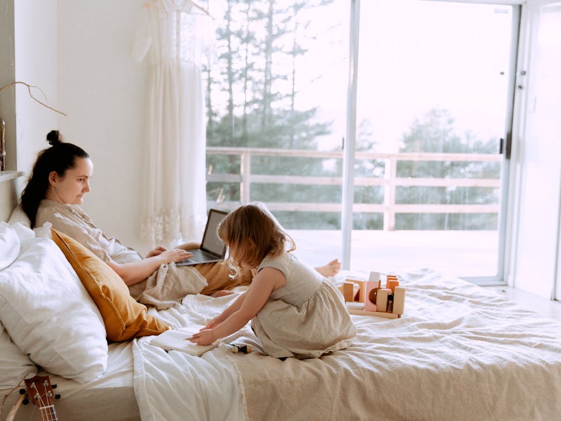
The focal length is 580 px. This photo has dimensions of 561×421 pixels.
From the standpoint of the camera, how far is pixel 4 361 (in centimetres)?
149

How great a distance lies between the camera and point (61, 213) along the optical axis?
8.00ft

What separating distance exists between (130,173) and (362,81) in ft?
5.88

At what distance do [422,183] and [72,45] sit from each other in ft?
8.90

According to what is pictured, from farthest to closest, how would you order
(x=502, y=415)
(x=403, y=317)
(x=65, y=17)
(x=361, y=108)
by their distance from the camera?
(x=361, y=108) > (x=65, y=17) > (x=403, y=317) > (x=502, y=415)

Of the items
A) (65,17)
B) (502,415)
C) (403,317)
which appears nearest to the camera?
(502,415)

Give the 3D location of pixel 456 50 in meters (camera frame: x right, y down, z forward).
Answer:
(1.34, -1.22, 4.43)

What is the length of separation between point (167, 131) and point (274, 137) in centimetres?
83

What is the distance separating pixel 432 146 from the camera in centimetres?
450

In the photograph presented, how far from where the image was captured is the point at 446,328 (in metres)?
2.15

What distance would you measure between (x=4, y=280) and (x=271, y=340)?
0.82 m

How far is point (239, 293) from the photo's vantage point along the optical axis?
2.58 metres

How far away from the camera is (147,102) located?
378 centimetres

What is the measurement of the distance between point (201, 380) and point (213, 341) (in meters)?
0.23

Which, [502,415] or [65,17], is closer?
[502,415]

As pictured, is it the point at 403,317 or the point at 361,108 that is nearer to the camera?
the point at 403,317

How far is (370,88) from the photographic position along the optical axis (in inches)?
168

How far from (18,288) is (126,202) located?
2.39 metres

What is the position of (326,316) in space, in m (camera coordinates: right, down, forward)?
(0.15, 0.35, 1.91)

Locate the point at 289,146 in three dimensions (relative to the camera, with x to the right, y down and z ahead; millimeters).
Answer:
(67, -469, 4233)

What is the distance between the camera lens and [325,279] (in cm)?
206

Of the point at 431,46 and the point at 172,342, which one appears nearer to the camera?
the point at 172,342

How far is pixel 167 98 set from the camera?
12.2 ft
